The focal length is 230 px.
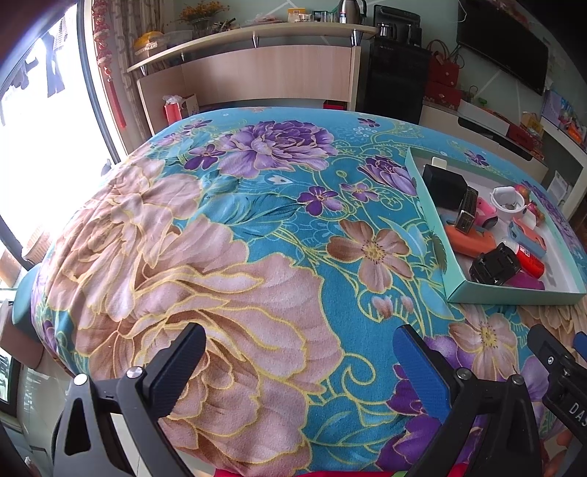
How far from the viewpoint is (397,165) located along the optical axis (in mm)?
287

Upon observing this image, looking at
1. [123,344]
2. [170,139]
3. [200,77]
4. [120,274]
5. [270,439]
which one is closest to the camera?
[270,439]

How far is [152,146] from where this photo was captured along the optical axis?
13.47 inches

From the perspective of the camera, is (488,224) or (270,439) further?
(488,224)

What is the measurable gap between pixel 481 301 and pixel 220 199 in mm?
278

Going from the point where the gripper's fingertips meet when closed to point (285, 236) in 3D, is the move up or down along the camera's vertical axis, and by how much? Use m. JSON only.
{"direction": "up", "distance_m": 0.054}

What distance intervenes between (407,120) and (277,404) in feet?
4.799

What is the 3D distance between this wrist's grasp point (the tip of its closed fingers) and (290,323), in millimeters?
22

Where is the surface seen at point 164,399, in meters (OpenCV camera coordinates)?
(-0.050, 0.053, 0.061)

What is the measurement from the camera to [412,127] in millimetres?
375

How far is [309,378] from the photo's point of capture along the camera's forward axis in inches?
5.01

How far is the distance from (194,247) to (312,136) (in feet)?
0.872

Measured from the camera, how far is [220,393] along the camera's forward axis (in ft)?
0.394

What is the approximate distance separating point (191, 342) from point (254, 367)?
0.055m

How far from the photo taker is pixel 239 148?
0.308m

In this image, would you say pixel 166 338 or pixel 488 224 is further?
pixel 488 224

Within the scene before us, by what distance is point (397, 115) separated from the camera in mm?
1036

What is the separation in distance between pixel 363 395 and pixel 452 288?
0.348 ft

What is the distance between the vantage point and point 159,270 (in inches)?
6.94

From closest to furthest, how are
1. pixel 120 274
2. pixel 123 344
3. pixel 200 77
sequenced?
pixel 123 344 → pixel 120 274 → pixel 200 77

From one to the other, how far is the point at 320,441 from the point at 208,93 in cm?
185.1

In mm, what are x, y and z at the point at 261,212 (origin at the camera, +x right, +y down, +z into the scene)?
(-36, -46, 216)

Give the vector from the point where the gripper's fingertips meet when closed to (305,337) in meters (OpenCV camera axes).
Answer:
(0.005, 0.017, 0.013)

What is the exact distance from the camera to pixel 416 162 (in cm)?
27.8

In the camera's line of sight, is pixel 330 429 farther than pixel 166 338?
No

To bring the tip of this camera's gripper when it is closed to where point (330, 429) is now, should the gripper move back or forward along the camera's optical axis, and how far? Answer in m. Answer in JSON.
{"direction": "back", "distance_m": 0.024}

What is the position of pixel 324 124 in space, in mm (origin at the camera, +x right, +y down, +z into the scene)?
(49, -251, 364)
